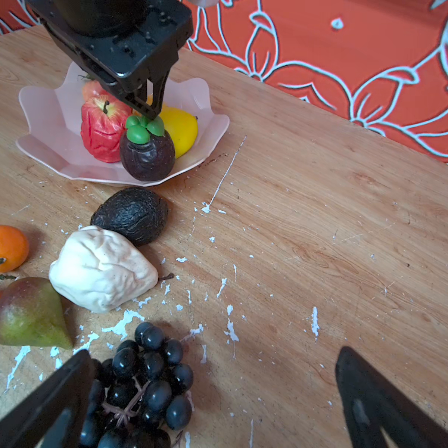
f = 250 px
With respect to the gripper, is the pear located on the left or on the right? left
teleop check: sideways distance from claw to the avocado (metres)? A rough figure will do. Digits only. Count right as positive. -0.08
Tool tip moves 0.1 m along its heading. Still short of the pear afterwards? nope
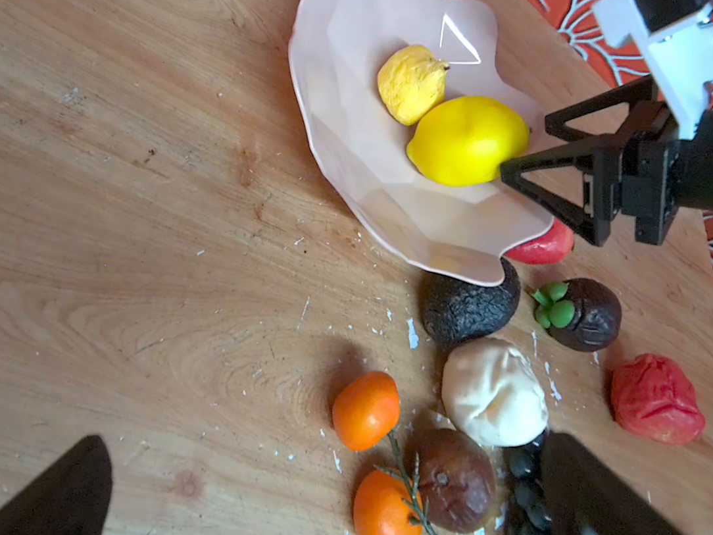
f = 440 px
Tool tip moves 0.39 m along its heading. Still short of the pale pink fruit bowl at (x=323, y=50) afterwards? nope
